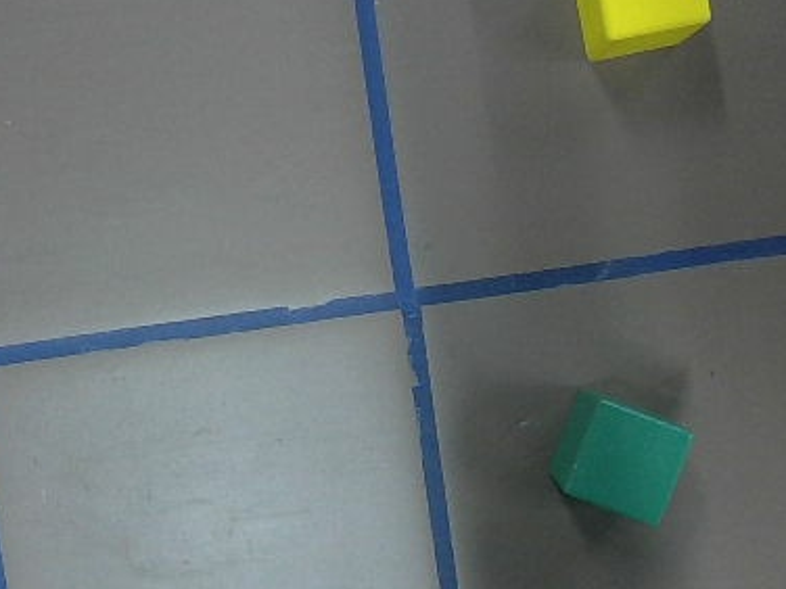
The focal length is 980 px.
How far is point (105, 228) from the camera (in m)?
0.506
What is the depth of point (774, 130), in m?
0.498
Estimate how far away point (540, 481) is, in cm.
52.2
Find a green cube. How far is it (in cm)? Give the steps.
Location: (619, 458)
Edges: (563, 437), (677, 480)
Size in the image = √((677 - 563)² + (480 - 437)²) = 122 px
True size ≈ 5.7 cm
Depth = focal length · true size / size in the image = 980 · 5.7 / 122 = 45.8 cm
